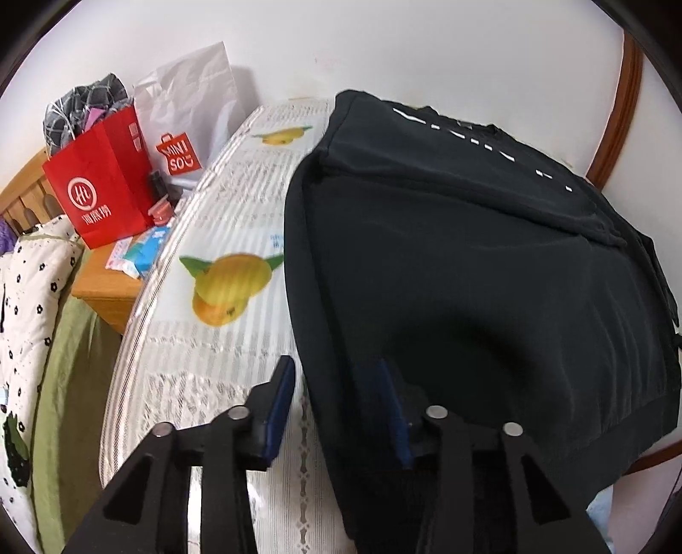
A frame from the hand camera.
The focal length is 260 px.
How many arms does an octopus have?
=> Eight.
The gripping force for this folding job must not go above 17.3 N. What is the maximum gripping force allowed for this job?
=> The gripping force is limited to 17.3 N.
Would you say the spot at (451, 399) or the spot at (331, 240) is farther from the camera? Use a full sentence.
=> Of the two, the spot at (451, 399) and the spot at (331, 240), the farther is the spot at (331, 240).
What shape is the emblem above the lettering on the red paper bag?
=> A circle.
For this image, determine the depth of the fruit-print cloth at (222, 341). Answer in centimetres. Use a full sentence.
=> The fruit-print cloth at (222, 341) sits 14.1 cm from the camera.
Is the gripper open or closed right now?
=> It is open.
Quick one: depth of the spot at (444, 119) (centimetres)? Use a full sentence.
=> From the lens, the spot at (444, 119) is about 37.6 cm away.
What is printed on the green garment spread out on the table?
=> The garment on the table is black, not green, with a broken row of white marks near its top.
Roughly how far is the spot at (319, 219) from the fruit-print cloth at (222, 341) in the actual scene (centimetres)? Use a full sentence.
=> The fruit-print cloth at (222, 341) lies at a distance from the spot at (319, 219) of about 11.0 cm.
